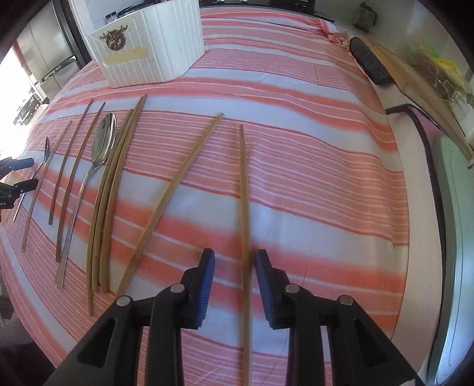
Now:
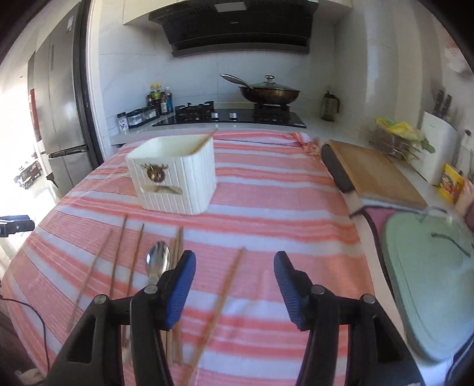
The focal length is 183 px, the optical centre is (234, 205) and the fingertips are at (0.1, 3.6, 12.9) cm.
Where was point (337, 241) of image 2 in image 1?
[367, 136]
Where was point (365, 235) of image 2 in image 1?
[406, 142]
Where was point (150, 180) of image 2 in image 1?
[111, 50]
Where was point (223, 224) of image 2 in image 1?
[201, 87]
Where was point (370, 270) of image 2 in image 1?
[407, 194]
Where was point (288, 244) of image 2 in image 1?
[292, 118]
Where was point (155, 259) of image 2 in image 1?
[99, 136]
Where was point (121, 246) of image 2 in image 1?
[77, 134]
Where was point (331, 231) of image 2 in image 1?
[360, 120]
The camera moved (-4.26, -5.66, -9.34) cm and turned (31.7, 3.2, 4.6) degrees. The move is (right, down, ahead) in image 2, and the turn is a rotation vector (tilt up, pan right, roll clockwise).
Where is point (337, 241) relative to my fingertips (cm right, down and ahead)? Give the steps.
In image 1: (367, 136)
Lens distortion: too large to triangulate
Depth by eye: about 27.2 cm
Right of the camera: about 17.7 cm
Down from the camera: about 6.2 cm
Offset = (right, down, depth) - fingertips = (17.7, 6.2, 27.2) - (0.1, 3.6, 12.9) = (17.6, 2.6, 14.3) cm
Between the fingers? no
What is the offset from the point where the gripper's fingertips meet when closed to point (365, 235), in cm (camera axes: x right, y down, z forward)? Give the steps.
In image 1: (406, 142)
Lens distortion: too large to triangulate
Depth by eye: about 24.8 cm
Right of the camera: about 22.3 cm
Down from the camera: about 5.1 cm
Offset = (right, down, depth) - fingertips = (22.3, 5.1, 24.8) - (0.1, 3.6, 12.9) = (22.2, 1.5, 11.9) cm
Between the fingers? no
